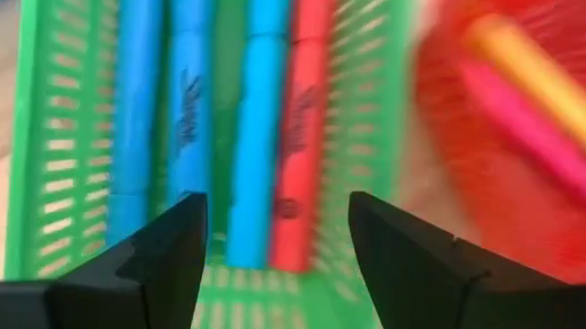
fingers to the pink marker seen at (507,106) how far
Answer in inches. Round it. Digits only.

4

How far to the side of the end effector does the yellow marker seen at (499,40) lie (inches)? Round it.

right: 4

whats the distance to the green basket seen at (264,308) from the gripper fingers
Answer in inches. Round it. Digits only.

2

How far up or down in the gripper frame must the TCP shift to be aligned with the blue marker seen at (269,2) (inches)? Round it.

up: 2

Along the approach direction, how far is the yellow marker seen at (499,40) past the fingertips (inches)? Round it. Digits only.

2

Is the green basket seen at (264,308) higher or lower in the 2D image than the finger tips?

lower

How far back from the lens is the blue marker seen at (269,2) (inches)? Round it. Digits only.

5

